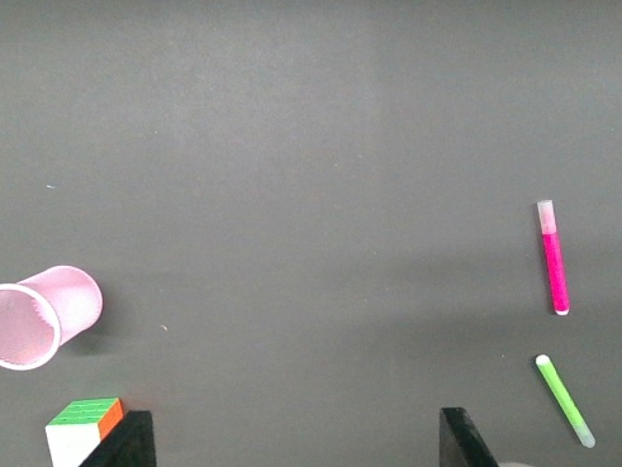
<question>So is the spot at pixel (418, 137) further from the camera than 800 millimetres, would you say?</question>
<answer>no</answer>
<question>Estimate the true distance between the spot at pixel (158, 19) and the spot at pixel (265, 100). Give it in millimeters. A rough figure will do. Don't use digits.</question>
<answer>one hundred thirty-six millimetres</answer>
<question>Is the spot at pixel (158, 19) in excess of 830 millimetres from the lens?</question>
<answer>no</answer>
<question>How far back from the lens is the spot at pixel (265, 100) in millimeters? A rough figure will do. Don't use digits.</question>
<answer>five hundred twenty-nine millimetres</answer>
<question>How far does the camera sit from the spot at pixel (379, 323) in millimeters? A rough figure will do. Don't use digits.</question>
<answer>five hundred sixty-two millimetres</answer>
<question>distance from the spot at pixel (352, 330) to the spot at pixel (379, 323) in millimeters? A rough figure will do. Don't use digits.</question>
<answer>thirty-two millimetres</answer>
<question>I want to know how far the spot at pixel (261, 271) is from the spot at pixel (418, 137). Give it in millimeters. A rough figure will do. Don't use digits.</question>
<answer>two hundred twenty-eight millimetres</answer>
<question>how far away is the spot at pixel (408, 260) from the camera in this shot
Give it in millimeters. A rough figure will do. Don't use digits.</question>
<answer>five hundred forty-seven millimetres</answer>
